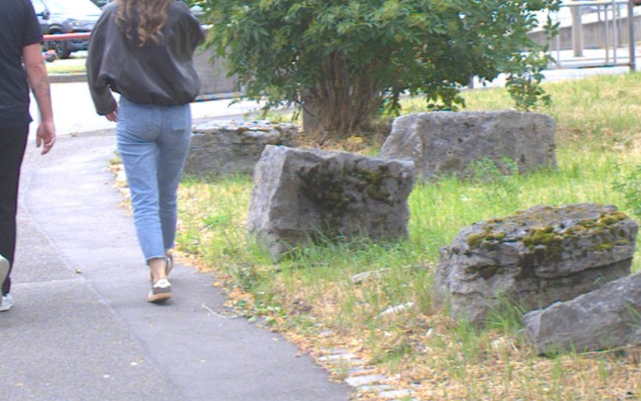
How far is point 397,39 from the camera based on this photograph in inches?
750

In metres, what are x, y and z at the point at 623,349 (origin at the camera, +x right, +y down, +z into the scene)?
(1.10, 0.54, 9.47)

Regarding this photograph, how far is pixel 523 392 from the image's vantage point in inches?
362

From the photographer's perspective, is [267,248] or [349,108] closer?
[267,248]

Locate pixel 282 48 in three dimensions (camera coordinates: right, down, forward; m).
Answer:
(-0.28, -1.14, 19.51)

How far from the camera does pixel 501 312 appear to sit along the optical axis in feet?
33.3

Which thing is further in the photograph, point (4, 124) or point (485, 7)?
point (485, 7)

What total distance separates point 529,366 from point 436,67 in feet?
32.0

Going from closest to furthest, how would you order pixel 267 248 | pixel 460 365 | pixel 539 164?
1. pixel 460 365
2. pixel 267 248
3. pixel 539 164

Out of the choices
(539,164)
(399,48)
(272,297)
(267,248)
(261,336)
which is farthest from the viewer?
(399,48)

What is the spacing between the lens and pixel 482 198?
15191 millimetres

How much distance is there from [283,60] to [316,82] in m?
0.31

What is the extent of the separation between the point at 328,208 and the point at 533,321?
2.51 m

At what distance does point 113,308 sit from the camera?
11793 mm

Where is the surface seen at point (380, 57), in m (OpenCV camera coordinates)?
(0.46, -1.08, 19.71)

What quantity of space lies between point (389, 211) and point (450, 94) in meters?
7.93

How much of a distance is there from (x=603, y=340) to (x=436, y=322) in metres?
1.24

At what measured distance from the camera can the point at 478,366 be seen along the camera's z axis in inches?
385

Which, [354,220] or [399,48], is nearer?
[354,220]

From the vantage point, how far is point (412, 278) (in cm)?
1136

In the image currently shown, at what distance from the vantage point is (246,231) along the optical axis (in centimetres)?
1402

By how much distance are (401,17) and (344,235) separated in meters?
6.76

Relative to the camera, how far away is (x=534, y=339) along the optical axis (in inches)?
389
